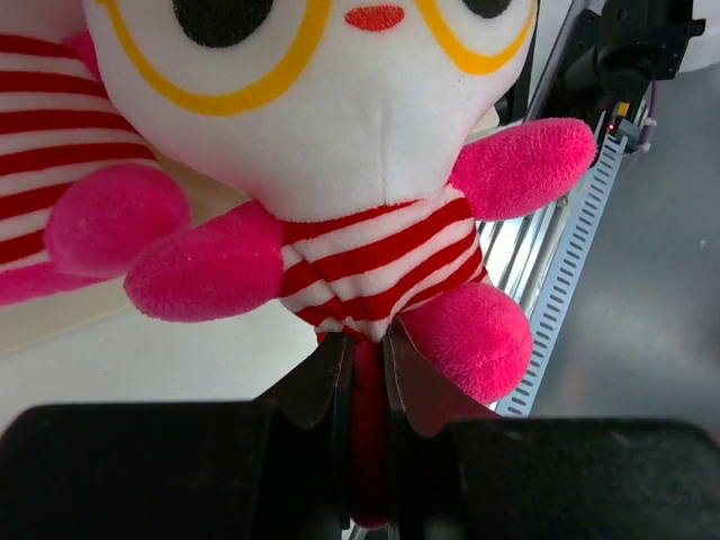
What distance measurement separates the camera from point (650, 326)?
514 millimetres

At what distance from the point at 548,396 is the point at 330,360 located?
0.451m

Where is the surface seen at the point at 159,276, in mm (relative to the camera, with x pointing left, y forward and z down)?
(50, 105, 1)

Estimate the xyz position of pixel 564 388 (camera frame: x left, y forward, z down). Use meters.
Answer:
(-0.222, 0.488, 0.132)

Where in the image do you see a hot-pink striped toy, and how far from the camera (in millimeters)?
[360,146], 105 millimeters

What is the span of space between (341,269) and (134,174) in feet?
0.228

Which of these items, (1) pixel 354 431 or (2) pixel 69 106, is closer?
(1) pixel 354 431

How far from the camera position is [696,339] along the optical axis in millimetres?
523

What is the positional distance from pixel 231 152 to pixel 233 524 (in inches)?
3.57

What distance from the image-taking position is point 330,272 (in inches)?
4.64

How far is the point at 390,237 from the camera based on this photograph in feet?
0.382

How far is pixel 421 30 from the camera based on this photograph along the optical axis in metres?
0.098

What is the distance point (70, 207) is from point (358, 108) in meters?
0.088

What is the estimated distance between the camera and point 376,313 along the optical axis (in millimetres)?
119

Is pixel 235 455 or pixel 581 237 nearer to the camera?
pixel 235 455

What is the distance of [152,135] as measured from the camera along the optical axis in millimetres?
109

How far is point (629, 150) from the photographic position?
526 millimetres

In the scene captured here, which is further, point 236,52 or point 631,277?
point 631,277
